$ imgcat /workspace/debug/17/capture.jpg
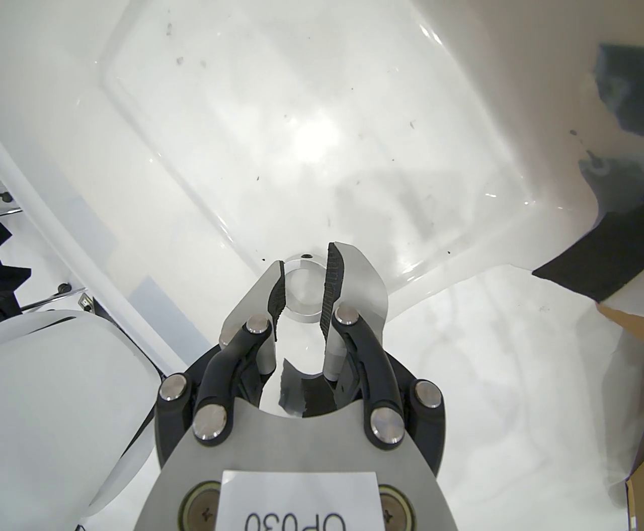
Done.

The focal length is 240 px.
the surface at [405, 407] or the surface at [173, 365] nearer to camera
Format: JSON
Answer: {"value": "surface at [405, 407]"}
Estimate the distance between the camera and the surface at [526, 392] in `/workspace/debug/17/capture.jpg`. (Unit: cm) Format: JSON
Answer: {"value_cm": 16.9}
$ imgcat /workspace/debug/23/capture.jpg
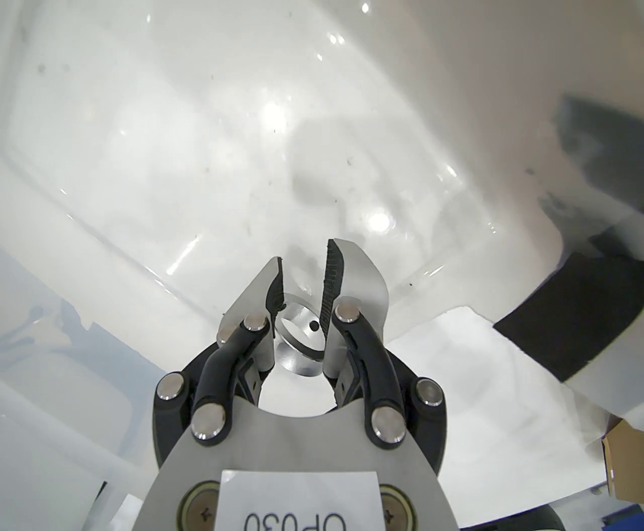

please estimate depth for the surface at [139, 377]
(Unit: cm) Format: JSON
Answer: {"value_cm": 23.4}
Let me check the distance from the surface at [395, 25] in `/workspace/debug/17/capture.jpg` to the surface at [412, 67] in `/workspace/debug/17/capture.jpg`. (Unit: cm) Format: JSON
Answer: {"value_cm": 2.3}
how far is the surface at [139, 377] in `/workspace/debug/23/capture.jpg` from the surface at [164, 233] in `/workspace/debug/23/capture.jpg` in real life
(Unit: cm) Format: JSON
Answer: {"value_cm": 16.3}
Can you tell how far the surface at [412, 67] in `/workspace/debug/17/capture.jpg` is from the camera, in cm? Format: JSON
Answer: {"value_cm": 12.3}
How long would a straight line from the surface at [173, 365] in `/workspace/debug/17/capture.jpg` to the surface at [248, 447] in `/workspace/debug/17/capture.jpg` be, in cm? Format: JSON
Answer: {"value_cm": 25.8}
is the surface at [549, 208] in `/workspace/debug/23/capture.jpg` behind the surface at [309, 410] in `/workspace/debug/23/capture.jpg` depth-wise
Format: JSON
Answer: {"value": false}
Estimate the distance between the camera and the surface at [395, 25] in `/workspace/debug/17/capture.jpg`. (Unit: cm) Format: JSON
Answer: {"value_cm": 11.8}
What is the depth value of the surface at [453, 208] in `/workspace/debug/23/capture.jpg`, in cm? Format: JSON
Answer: {"value_cm": 12.2}
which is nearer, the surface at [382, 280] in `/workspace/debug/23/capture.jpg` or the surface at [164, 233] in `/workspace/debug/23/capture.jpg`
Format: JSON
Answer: {"value": "surface at [382, 280] in `/workspace/debug/23/capture.jpg`"}
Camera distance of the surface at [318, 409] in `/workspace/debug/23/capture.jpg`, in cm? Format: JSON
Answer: {"value_cm": 21.3}
